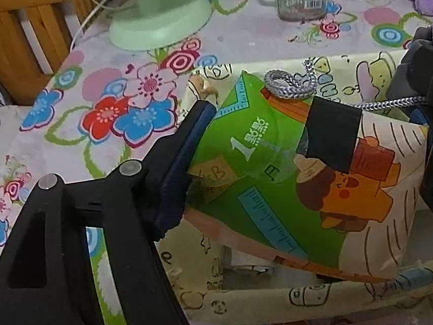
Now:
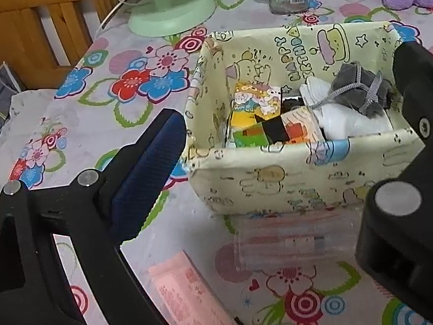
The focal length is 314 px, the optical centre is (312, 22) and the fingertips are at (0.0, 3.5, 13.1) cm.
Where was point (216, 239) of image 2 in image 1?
out of view
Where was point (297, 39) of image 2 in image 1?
[326, 75]
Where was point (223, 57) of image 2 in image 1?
[218, 100]
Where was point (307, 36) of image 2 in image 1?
[342, 71]
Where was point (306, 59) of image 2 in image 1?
[338, 101]
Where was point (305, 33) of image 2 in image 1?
[338, 66]
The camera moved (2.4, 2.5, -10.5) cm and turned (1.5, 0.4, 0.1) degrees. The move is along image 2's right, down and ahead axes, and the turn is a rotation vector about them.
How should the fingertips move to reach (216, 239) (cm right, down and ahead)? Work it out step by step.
Same point in image 1: out of view, so can't triangulate
Depth ≈ 20.9 cm
Right of the camera ≈ -8.1 cm
Down from the camera ≈ 18.2 cm
Offset = (right, down, depth) - fingertips = (-8.1, 18.2, 20.9) - (0.0, 3.5, 13.1) = (-8.1, 14.7, 7.8) cm
Would the fingertips close on that exact spot? no
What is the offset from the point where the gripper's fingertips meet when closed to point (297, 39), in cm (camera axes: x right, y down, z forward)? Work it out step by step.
Same point in image 1: (326, 75)
Lens distortion: small
With the camera's turn undone = (326, 75) rotated by (-1.5, -0.4, -0.1) degrees = (324, 83)
Parallax in y = 83 - 39 = 44 px
Pixels from centre = 83 - 22 = 61 px
Depth = (focal length * move down - pixels from centre * move ahead) / parallax = (314 * 2.5 - 61 * (-10.5)) / 44 = (785 - (-640.5)) / 44 = 1425.5 / 44 = 32.4 cm
Right of the camera = (x - centre x) * depth / focal length = (297 - 312) * 32.4 / 314 = -1.5 cm
Down from the camera = (y - centre y) * depth / focal length = (39 - 22) * 32.4 / 314 = 1.8 cm
Offset = (right, down, depth) - fingertips = (-1.5, 1.8, 32.4) - (0.0, 3.5, 13.1) = (-1.5, -1.7, 19.3) cm
Would the fingertips close on that exact spot? no
